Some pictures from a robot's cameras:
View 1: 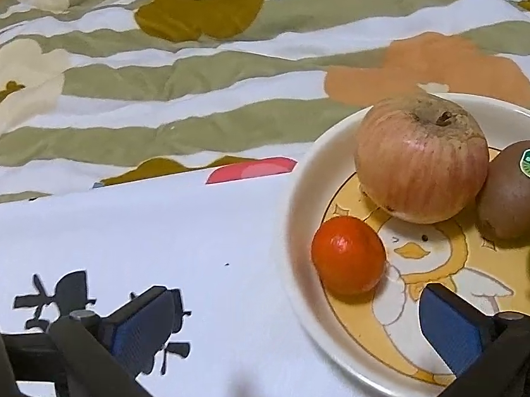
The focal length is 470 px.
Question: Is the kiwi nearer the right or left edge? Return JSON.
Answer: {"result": "right"}

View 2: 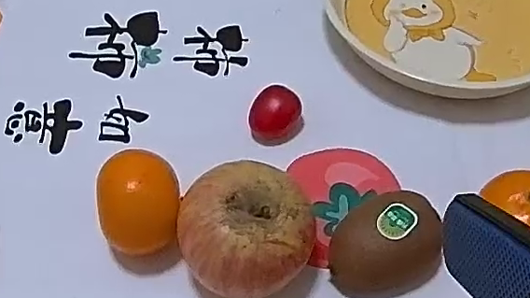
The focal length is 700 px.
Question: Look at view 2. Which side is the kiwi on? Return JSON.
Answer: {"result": "right"}

